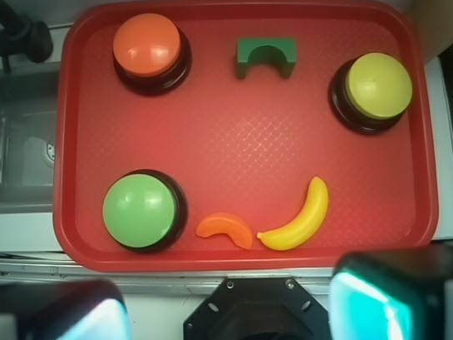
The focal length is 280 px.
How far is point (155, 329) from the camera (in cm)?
27.8
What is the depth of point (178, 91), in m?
0.30
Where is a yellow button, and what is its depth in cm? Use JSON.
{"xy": [378, 81], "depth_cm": 26.6}
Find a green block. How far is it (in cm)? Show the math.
Pixel: (277, 51)
Edges: (237, 57), (296, 57)
Span in pixels = 296 - 237 = 59 px
True span ≈ 6.0 cm
Distance = focal length × true span / span in pixels = 280 × 6.0 / 59 = 28.5 cm
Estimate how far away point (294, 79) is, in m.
0.30
